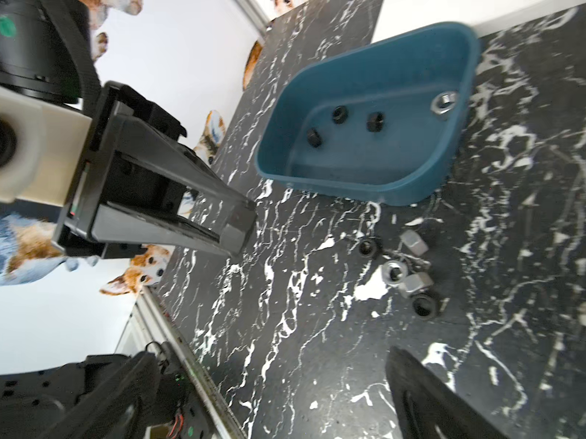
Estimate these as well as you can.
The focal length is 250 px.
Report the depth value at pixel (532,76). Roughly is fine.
25cm.

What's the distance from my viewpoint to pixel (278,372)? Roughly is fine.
30cm, roughly.

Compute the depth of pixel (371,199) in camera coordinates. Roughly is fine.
Looks like 27cm.

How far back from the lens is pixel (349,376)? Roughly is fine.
That's 25cm.

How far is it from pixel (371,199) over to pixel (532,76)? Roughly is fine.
I'd say 17cm.

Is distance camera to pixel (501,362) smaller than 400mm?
yep

